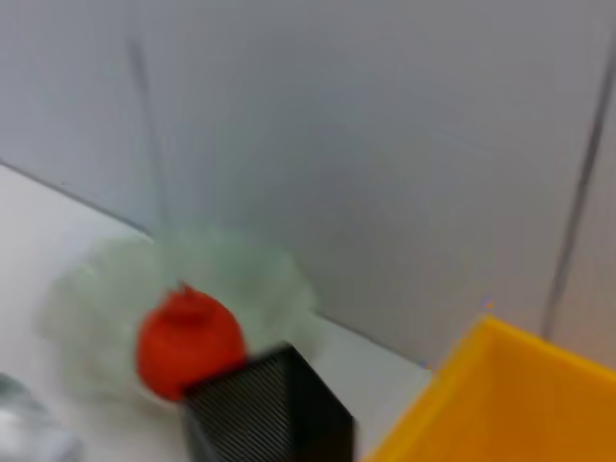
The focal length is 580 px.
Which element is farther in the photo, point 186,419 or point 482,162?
point 482,162

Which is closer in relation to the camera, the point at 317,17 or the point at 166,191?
the point at 317,17

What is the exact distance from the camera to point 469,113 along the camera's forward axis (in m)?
0.387

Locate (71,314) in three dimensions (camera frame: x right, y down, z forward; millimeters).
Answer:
(-200, 68, 484)

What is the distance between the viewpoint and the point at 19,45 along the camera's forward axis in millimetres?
666

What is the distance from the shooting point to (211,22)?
481mm

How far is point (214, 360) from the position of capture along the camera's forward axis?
0.446m

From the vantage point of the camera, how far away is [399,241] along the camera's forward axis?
1.536 ft

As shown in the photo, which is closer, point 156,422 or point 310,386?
point 310,386

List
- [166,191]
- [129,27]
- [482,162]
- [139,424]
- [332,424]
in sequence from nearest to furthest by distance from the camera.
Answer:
[332,424] < [482,162] < [139,424] < [129,27] < [166,191]

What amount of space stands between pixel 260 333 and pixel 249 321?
20 millimetres

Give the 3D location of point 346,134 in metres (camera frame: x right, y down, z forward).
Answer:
(0.024, -0.076, 0.453)

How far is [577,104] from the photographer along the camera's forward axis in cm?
34.7

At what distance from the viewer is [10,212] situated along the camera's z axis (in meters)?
0.728

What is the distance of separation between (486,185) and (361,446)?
0.213 m

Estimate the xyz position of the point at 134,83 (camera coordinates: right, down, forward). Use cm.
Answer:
(-17.7, -14.6, 57.7)

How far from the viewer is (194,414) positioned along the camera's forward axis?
1.070ft

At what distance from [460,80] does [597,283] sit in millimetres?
161

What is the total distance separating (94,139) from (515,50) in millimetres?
484

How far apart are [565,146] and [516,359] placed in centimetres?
13.3

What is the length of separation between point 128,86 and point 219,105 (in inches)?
4.88

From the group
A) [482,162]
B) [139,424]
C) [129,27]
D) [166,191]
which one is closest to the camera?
[482,162]

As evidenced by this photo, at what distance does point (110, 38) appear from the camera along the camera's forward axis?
1.859 feet
